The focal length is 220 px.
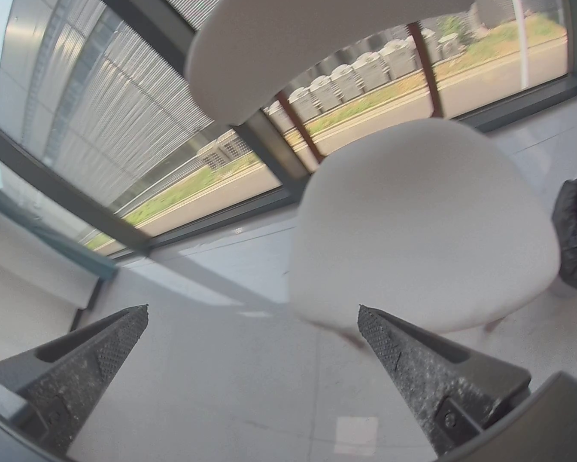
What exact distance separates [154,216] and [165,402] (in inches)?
45.57

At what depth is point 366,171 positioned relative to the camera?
0.400m

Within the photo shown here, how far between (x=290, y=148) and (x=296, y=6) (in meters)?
0.672

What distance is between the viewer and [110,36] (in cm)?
44.7

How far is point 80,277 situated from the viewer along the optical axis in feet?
5.555

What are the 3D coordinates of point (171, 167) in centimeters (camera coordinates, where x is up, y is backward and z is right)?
(32.1, -101.8, -60.3)

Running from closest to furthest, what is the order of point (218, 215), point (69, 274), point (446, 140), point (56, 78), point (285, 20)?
point (285, 20) → point (446, 140) → point (56, 78) → point (218, 215) → point (69, 274)

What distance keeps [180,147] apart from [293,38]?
83.3 centimetres

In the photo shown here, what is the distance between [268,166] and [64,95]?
1.057 m

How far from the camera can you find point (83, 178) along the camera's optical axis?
1.062 meters

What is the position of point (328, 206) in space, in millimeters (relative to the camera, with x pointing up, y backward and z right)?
(43, -409, 74)

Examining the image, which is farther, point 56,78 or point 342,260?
point 56,78

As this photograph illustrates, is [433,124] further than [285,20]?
Yes

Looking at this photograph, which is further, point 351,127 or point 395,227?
point 351,127

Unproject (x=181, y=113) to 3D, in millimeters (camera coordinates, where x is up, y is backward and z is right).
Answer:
(483, -767, -431)

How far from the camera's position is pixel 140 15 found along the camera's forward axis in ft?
1.051

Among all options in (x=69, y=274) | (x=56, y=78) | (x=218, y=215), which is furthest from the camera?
(x=69, y=274)

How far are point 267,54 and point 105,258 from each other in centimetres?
243.6

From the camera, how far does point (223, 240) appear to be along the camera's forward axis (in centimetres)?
124.7

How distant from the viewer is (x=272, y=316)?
2.811 ft

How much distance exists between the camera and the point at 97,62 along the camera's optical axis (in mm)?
517

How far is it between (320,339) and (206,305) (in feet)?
2.000

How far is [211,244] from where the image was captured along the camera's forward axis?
128.5 cm
